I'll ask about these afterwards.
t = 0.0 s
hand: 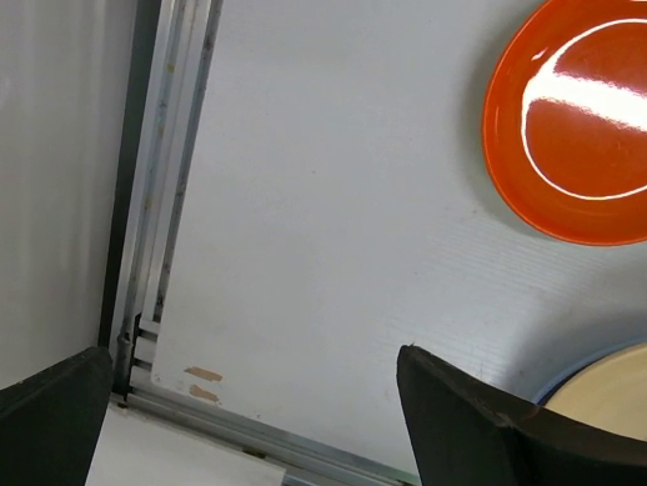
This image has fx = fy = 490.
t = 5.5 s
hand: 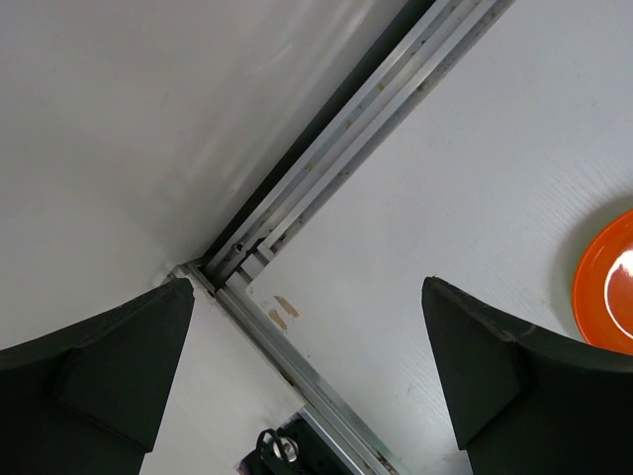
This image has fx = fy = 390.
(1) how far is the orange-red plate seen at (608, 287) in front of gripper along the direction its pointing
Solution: 82 mm.
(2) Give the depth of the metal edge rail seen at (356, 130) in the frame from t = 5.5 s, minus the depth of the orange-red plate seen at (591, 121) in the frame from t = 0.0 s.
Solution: 102 mm.
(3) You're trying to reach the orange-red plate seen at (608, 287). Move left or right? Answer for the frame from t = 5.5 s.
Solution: Right.
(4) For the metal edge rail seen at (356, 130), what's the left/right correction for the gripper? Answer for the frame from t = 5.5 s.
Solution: Right: 44 mm.
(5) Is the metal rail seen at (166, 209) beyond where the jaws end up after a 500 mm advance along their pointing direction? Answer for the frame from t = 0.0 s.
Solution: No.
